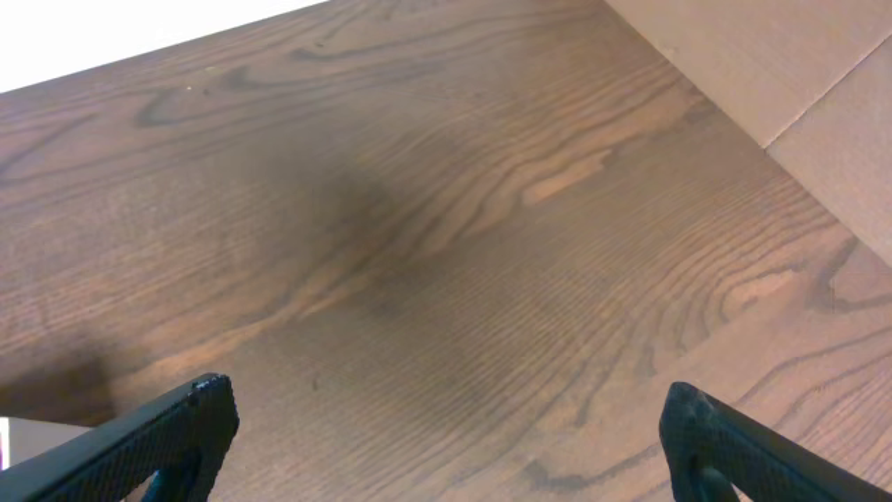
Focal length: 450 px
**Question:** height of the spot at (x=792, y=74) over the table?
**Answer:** 2.8 inches

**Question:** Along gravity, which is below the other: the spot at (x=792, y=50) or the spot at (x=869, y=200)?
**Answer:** the spot at (x=869, y=200)

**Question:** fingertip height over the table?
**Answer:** 10.0 inches

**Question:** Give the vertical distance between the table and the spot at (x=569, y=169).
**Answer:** 0.0 inches

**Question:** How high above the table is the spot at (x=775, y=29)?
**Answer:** 3.6 inches

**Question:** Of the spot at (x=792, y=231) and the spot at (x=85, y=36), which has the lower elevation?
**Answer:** the spot at (x=792, y=231)

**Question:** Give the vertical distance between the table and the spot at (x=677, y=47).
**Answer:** 0.7 inches

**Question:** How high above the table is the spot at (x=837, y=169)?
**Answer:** 1.3 inches

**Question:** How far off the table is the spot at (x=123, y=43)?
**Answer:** 0.7 inches

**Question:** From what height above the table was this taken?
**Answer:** 14.0 inches

